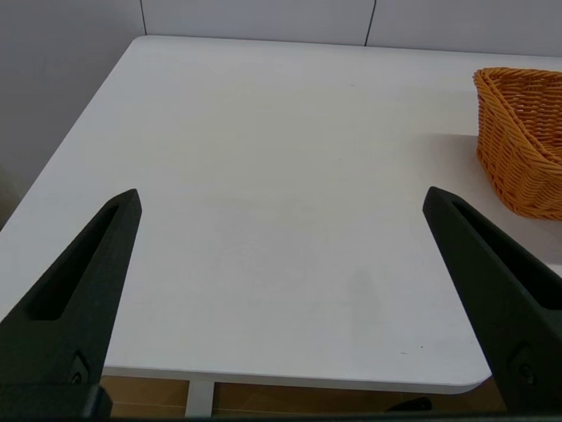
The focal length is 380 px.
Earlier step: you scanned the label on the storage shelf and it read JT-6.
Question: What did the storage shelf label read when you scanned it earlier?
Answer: It read JT-6.

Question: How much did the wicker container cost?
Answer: I can't tell its price from the photo.

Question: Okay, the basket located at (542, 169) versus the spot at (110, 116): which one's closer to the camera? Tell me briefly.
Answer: the basket located at (542, 169)

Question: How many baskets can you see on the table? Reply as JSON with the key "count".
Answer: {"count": 1}

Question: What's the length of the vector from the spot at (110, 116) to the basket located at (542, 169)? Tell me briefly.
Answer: The distance is about 47.5 cm.

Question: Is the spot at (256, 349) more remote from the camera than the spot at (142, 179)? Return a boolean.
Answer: false

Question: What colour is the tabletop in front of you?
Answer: The tabletop is white.

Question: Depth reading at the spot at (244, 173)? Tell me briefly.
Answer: That's 41.7 cm.

